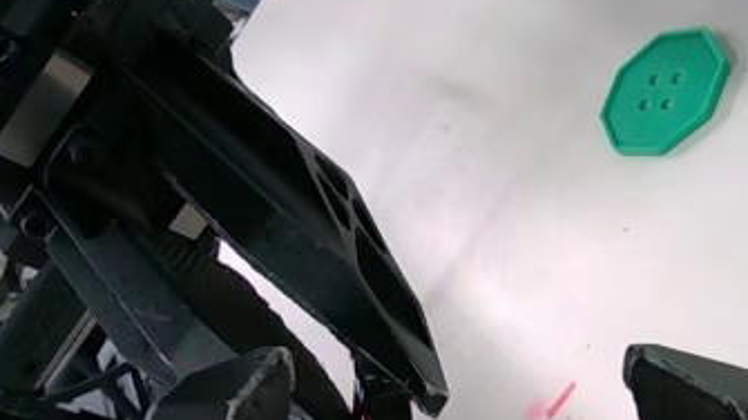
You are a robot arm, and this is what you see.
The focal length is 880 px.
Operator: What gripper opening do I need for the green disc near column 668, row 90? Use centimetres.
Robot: 4 cm
